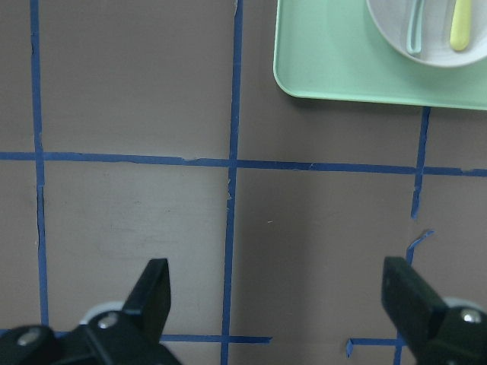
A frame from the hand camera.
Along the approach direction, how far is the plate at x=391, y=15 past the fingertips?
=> 314mm.
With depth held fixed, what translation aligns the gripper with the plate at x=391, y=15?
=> Right: 152mm; up: 178mm.
